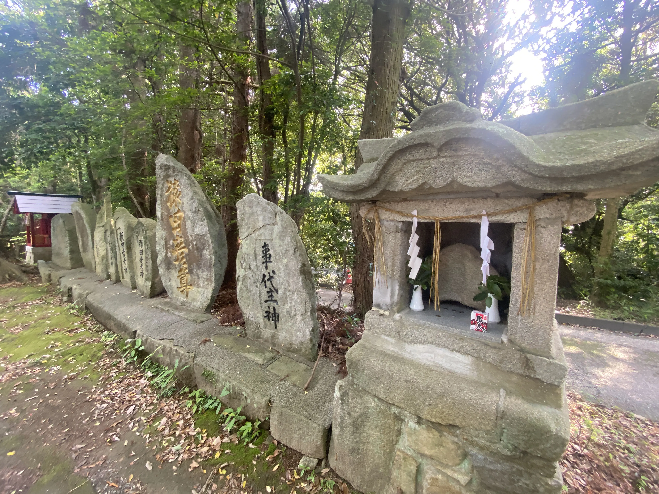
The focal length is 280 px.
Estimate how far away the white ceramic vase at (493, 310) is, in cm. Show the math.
Edge pixels: (490, 293), (494, 323)
Real size ≈ 23.5 cm
Apparent size = √((494 - 490)² + (323 - 293)²) = 30 px
Depth = focal length × real size / apparent size = 280 × 23.5 / 30 = 219.3 cm
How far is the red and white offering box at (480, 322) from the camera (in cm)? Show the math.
Edge pixels: (479, 311), (479, 331)
Real size ≈ 14.6 cm
Apparent size = 331 - 311 = 20 px
Depth = focal length × real size / apparent size = 280 × 14.6 / 20 = 204.4 cm
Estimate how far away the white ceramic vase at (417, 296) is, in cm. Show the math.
Edge pixels: (415, 285), (418, 311)
Real size ≈ 22.4 cm
Apparent size = √((418 - 415)² + (311 - 285)²) = 26 px
Depth = focal length × real size / apparent size = 280 × 22.4 / 26 = 241.2 cm
